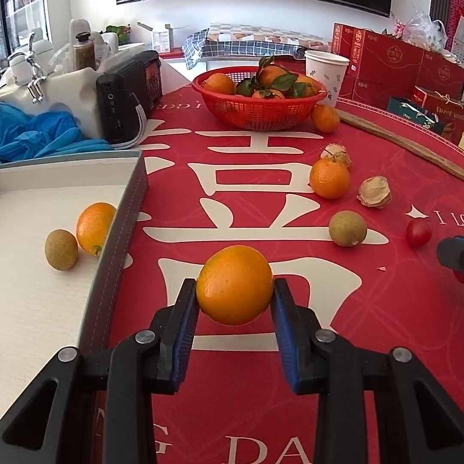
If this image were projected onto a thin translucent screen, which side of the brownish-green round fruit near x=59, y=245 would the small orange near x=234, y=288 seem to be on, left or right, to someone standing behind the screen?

left

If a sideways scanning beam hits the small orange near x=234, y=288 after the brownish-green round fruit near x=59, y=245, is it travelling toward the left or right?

right

